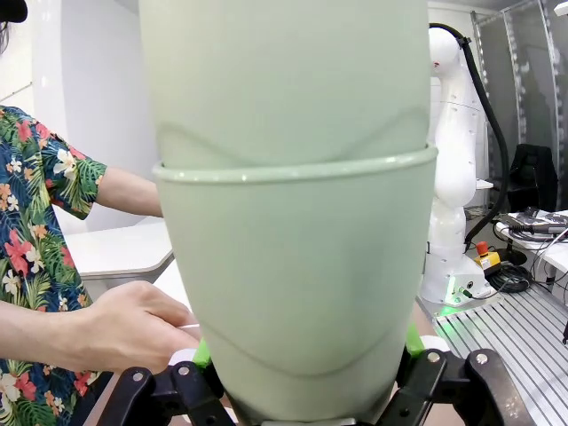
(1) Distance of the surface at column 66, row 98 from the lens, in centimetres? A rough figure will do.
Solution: 155cm.
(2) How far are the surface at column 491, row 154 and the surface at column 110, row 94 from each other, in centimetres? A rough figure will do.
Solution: 395cm.
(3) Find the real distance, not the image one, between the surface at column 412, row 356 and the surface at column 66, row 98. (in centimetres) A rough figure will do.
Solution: 215cm.
